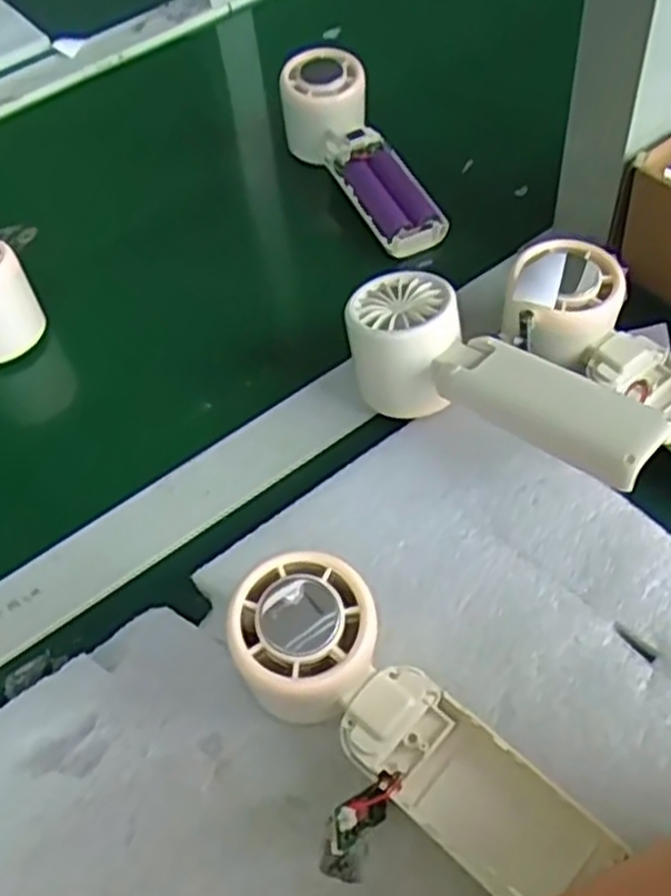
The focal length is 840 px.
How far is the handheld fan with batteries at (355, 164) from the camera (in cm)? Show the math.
Endpoints: (295, 54), (408, 257)
Real size ≈ 15.2 cm
Size in the image = √((408 - 295)² + (257 - 54)²) = 232 px
Distance from the camera = focal length · real size / size in the image = 840 · 15.2 / 232 = 55.0 cm
